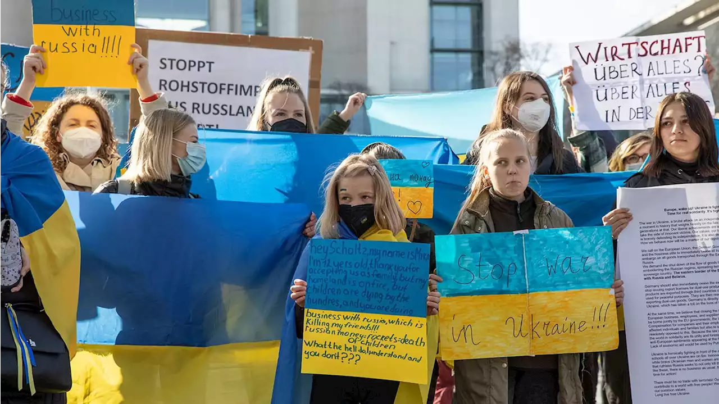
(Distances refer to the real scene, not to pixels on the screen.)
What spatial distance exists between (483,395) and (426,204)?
112cm

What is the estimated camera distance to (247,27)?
731 inches

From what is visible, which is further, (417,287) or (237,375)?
(237,375)

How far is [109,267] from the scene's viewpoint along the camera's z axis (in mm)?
4098

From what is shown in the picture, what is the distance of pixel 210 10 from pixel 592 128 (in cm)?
1359

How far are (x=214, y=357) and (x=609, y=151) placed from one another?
10.9ft

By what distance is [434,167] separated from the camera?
473cm

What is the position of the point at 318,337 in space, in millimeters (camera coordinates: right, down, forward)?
(-157, 515, 3416)

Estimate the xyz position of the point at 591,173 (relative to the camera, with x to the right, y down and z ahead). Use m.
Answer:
(1.23, -0.15, 4.75)

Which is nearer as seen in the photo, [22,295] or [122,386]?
[22,295]

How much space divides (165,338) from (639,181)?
226cm

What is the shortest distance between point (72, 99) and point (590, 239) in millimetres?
2942

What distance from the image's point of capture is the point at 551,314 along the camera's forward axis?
365 centimetres

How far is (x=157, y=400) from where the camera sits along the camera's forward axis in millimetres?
4027

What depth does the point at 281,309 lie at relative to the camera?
4.20 metres

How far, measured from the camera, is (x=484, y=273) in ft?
12.0

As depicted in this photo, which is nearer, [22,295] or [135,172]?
[22,295]

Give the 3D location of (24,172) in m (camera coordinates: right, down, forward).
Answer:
(-1.22, -0.11, 3.28)

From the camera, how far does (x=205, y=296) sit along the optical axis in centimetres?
411

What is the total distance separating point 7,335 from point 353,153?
2.26 meters

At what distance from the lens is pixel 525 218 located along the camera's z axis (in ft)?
12.6
